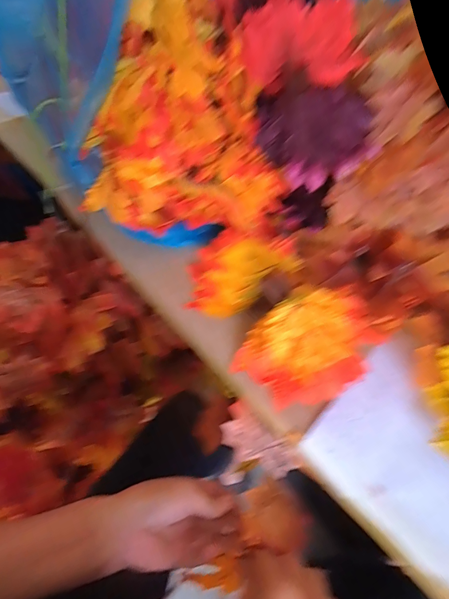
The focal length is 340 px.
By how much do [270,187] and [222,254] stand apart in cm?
11.5

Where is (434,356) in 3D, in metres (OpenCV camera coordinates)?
(0.192, 0.053, 0.312)

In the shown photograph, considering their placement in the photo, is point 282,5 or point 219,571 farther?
point 282,5

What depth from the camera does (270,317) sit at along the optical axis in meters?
0.319

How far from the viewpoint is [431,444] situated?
28.8cm

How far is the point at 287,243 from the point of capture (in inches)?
16.02

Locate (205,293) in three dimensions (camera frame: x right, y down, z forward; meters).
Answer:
(-0.022, -0.007, 0.400)

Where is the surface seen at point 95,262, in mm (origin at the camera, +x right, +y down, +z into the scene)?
(-196, -57, 516)

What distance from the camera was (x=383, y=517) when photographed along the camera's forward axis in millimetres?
277

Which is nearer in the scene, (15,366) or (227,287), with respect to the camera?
(227,287)

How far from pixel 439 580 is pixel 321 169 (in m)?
0.391

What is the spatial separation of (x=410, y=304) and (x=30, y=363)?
0.489 meters

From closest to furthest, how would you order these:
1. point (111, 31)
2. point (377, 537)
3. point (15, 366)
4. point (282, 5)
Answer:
1. point (377, 537)
2. point (111, 31)
3. point (282, 5)
4. point (15, 366)

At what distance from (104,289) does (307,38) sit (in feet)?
1.376

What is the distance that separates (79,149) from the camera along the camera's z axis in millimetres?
375

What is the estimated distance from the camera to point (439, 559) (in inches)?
10.07

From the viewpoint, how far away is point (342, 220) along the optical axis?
1.348ft

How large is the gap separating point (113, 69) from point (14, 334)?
351mm

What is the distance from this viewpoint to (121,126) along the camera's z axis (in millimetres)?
386

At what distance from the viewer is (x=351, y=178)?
419 mm

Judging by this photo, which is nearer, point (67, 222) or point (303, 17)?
point (303, 17)

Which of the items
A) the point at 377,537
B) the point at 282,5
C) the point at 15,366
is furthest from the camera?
the point at 15,366

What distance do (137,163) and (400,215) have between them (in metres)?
0.326
